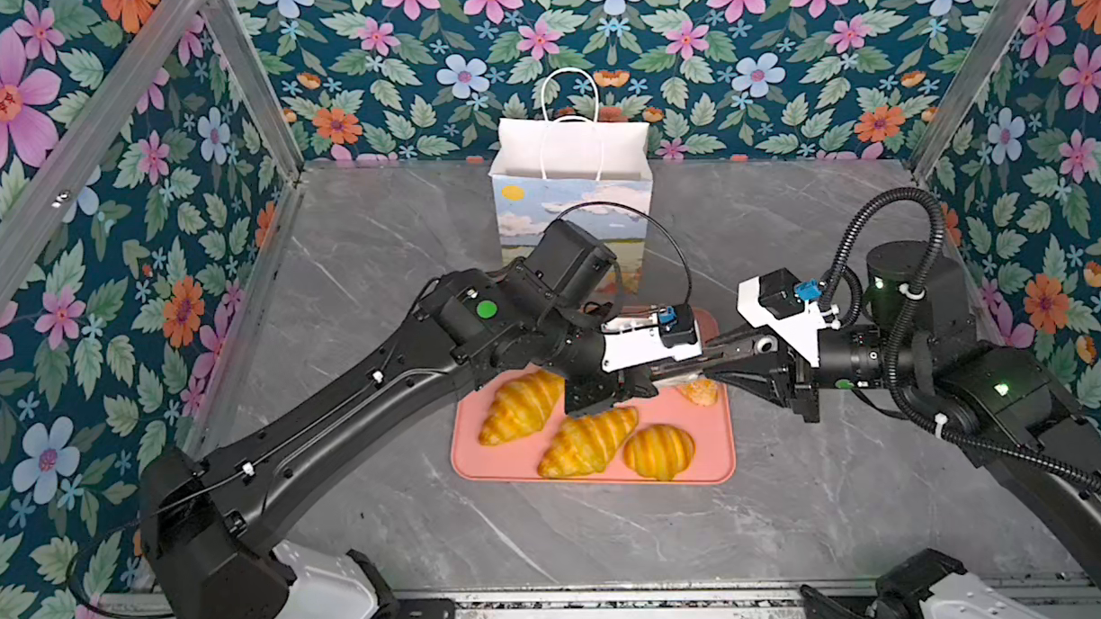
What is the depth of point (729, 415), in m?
0.915
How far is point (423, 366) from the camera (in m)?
0.476
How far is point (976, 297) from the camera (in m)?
1.105
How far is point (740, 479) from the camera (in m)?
0.871
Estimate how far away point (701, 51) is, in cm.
108.7
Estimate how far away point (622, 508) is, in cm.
85.5
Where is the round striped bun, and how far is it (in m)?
(660, 451), 0.845 m
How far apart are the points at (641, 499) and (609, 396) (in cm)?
33.5
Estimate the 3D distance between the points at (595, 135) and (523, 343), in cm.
46.4
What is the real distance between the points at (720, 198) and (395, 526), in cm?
74.0
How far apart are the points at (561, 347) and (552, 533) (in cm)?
37.9
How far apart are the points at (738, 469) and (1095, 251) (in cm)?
55.7
